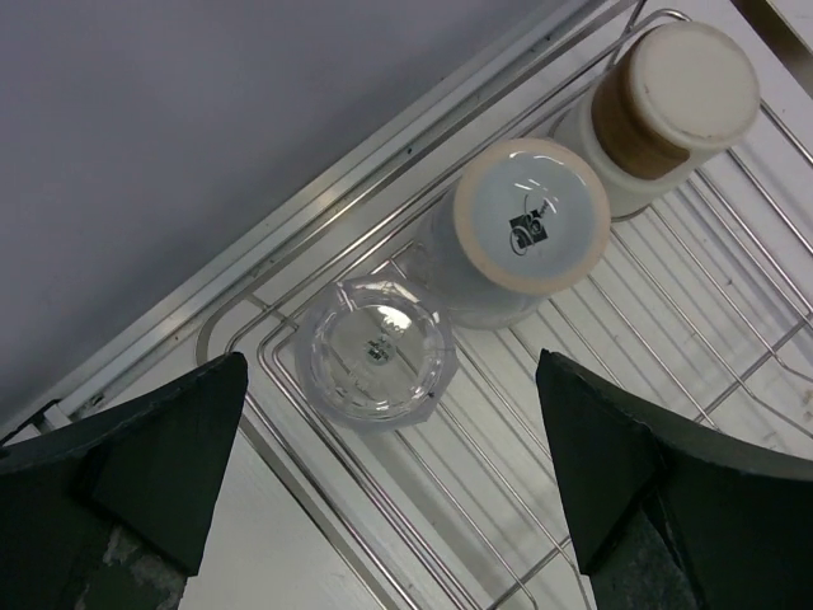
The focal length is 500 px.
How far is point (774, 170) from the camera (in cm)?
34.1
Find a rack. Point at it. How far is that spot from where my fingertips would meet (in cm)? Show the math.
Where the fingertips would meet: at (387, 391), depth ~ 14.8 cm
Rack: at (692, 311), depth ~ 32.8 cm
Ahead = object depth - fingertip depth = 32.8 - 14.8 = 18.0 cm
Right of the fingertips ~ 19.4 cm
Down from the fingertips ~ -2.2 cm
Straight-line distance = sqrt(ahead**2 + right**2 + down**2) = sqrt(18.0**2 + 19.4**2 + (-2.2)**2) = 26.6 cm
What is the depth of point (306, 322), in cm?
19.8
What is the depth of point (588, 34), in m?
0.34
